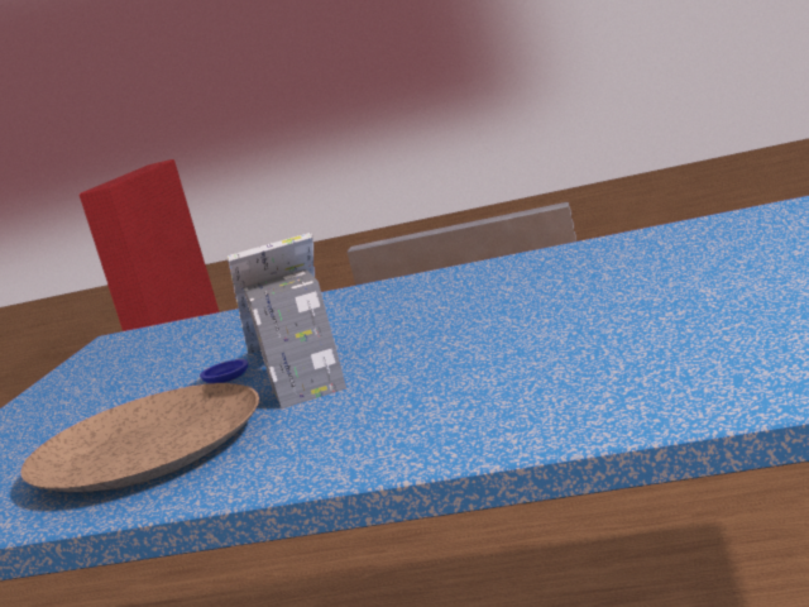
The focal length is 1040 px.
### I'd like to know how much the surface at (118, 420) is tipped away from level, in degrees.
30 degrees

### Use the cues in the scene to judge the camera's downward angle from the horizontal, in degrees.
14 degrees

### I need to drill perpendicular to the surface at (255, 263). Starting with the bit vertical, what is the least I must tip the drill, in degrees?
34 degrees

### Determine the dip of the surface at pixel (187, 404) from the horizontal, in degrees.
28 degrees

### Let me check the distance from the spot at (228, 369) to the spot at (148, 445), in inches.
7.6 inches

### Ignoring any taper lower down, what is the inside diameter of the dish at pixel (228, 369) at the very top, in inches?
1.7 inches

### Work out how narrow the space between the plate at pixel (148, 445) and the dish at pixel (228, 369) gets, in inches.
2.1 inches

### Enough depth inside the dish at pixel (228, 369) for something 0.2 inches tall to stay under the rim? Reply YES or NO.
YES

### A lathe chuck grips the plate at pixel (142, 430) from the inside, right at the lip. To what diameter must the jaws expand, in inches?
8.3 inches

